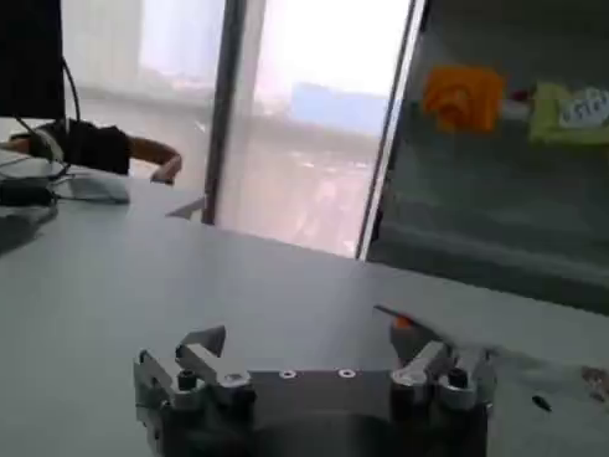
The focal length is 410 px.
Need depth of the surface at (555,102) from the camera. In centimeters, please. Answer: 100.7
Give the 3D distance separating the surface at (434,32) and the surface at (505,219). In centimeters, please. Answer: 66.8
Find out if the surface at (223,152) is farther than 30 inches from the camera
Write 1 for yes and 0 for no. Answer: 1
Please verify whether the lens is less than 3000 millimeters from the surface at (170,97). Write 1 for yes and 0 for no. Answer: 1
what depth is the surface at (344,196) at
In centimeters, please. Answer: 172.2
